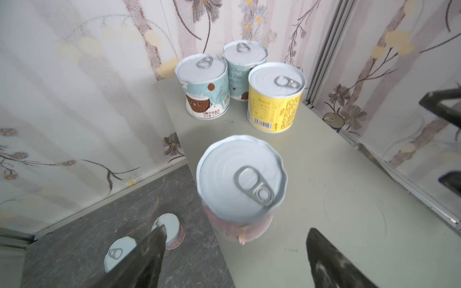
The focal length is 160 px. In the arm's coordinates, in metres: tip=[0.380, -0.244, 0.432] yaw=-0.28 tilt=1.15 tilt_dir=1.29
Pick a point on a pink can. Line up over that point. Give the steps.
Pink can: at (242, 178)
Where the gripper would land: (235, 253)
Gap right in the picture ≈ 0.007 m
Gap up in the picture ≈ 0.041 m
Picture right, in the arm's axes = (cos(yaw), sin(yaw)) = (cos(-0.28), sin(-0.28)) = (0.961, -0.276)
Picture up, in the arm's axes = (-sin(yaw), cos(yaw)) = (0.276, 0.961)
Move = gap right · picture right + gap up · picture up = 0.007 · (0.961, -0.276) + 0.041 · (0.276, 0.961) = (0.018, 0.037) m
Target = tip + move = (0.380, -0.244) + (0.018, 0.037) = (0.398, -0.207) m
Distance to move = √(0.018² + 0.037²) = 0.041 m
Already lined up (within 0.02 m)? 0.041 ≥ 0.02, so no
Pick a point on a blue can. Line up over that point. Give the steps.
Blue can: at (200, 71)
Where the gripper would land: (235, 253)
Gap right in the picture ≈ -0.046 m
Gap up in the picture ≈ 0.195 m
Picture right, in the arm's axes = (cos(yaw), sin(yaw)) = (cos(-0.28), sin(-0.28)) = (0.961, -0.276)
Picture up, in the arm's axes = (-sin(yaw), cos(yaw)) = (0.276, 0.961)
Move = gap right · picture right + gap up · picture up = -0.046 · (0.961, -0.276) + 0.195 · (0.276, 0.961) = (0.010, 0.200) m
Target = tip + move = (0.380, -0.244) + (0.010, 0.200) = (0.390, -0.044) m
Distance to move = √(0.010² + 0.200²) = 0.200 m
Already lined up (within 0.02 m)? 0.200 ≥ 0.02, so no
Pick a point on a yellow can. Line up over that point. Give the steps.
Yellow can: at (277, 80)
Where the gripper would land: (235, 253)
Gap right in the picture ≈ 0.058 m
Gap up in the picture ≈ 0.174 m
Picture right, in the arm's axes = (cos(yaw), sin(yaw)) = (cos(-0.28), sin(-0.28)) = (0.961, -0.276)
Picture up, in the arm's axes = (-sin(yaw), cos(yaw)) = (0.276, 0.961)
Move = gap right · picture right + gap up · picture up = 0.058 · (0.961, -0.276) + 0.174 · (0.276, 0.961) = (0.104, 0.151) m
Target = tip + move = (0.380, -0.244) + (0.104, 0.151) = (0.484, -0.093) m
Distance to move = √(0.104² + 0.151²) = 0.183 m
Already lined up (within 0.02 m)? 0.183 ≥ 0.02, so no
